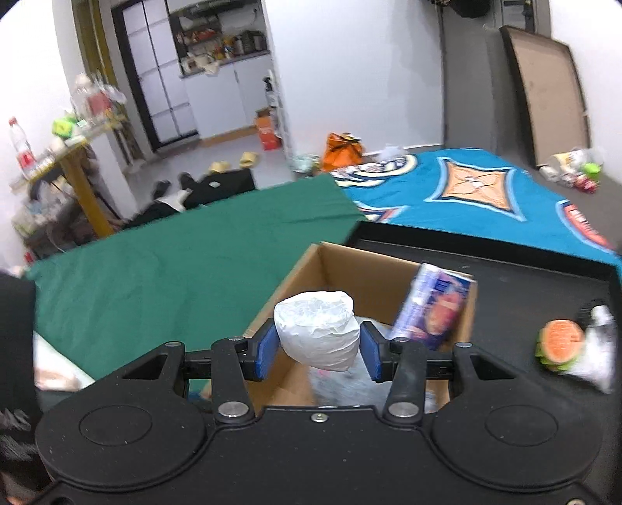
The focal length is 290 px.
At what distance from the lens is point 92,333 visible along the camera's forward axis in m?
0.36

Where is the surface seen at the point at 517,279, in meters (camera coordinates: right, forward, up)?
(0.249, 0.303, -0.031)

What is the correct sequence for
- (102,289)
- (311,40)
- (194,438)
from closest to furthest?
(194,438)
(102,289)
(311,40)

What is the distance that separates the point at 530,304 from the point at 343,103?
1.33 metres

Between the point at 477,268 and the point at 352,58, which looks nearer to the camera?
the point at 477,268

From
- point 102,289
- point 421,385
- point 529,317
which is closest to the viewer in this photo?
point 421,385

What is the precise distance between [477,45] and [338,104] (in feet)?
2.52

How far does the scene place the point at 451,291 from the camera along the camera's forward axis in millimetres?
188

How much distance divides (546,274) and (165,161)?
2926mm

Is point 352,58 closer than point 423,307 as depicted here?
No

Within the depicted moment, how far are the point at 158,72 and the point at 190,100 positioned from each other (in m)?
0.72

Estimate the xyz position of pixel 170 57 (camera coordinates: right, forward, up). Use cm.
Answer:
(-150.1, 210.4, 198.1)

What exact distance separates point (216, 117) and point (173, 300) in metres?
2.38

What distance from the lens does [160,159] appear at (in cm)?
251.2

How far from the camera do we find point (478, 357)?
77 mm

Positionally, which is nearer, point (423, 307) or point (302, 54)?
point (423, 307)

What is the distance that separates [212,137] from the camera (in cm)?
237.1

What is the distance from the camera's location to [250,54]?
6.579 feet

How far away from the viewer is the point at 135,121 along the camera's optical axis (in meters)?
2.40

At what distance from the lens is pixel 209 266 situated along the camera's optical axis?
0.44 meters

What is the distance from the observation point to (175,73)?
222.8cm

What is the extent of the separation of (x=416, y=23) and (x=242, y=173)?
1184mm

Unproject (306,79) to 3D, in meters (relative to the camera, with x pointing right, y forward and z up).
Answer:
(-0.066, 1.213, 0.849)
